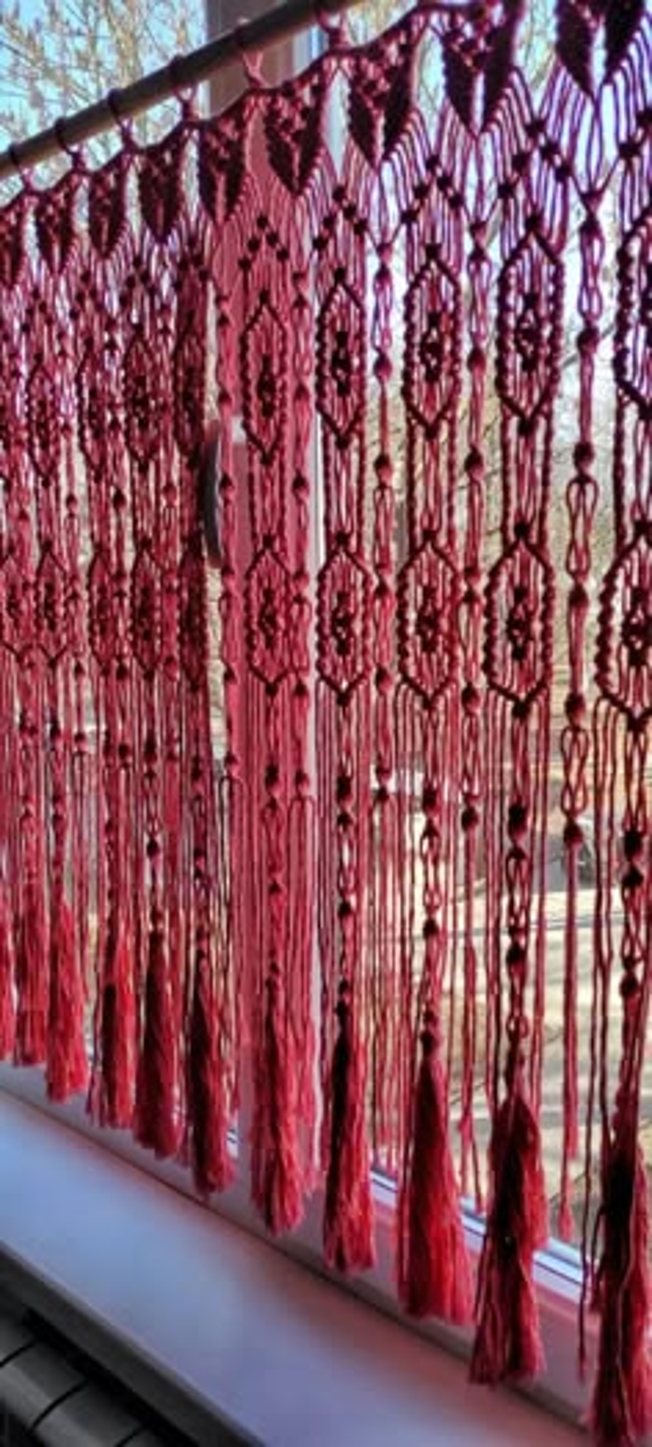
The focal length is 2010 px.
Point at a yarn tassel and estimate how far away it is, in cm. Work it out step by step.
Pixel: (512, 1246)
Edge pixels: (504, 1379), (520, 1061)
Size in the image = sqrt((520 - 504)^2 + (1379 - 1061)^2) = 318 px
Physical size ≈ 15.0 cm
Depth = focal length * physical size / size in the image = 2010 * 15.0 / 318 = 94.8 cm
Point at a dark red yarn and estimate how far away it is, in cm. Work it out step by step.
Pixel: (432, 1205)
Edge pixels: (426, 1014), (437, 1315)
Size in the image = sqrt((437 - 426)^2 + (1315 - 1014)^2) = 301 px
Physical size ≈ 15.0 cm
Depth = focal length * physical size / size in the image = 2010 * 15.0 / 301 = 100.2 cm
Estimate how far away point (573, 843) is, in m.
0.92
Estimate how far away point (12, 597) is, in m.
1.22
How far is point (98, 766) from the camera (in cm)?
117.3
